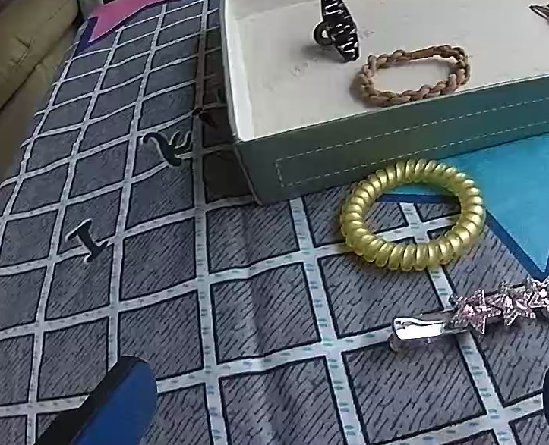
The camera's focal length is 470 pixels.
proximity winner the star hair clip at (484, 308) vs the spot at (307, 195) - The star hair clip at (484, 308).
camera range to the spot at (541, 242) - 15.7 cm.
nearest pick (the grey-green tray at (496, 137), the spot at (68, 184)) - The grey-green tray at (496, 137).
